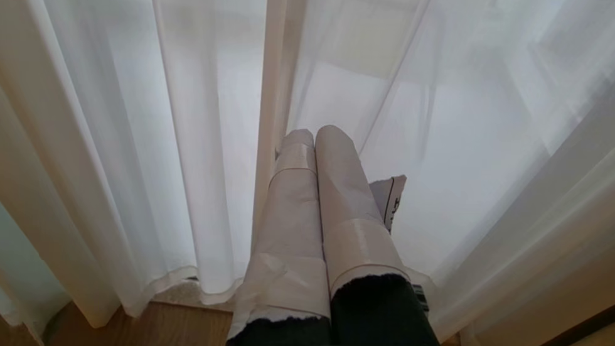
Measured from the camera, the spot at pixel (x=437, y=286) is 1.042 m away.
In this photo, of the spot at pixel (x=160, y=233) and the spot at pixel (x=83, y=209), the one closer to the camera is the spot at pixel (x=83, y=209).
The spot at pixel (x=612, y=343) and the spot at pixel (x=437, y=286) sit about 0.357 m from each other.
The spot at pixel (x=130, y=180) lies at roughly 0.703 m from the camera.
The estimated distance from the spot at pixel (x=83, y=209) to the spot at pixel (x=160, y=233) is 0.209 m.
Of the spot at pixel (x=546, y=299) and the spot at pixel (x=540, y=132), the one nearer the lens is the spot at pixel (x=540, y=132).
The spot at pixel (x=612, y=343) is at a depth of 0.767 m.
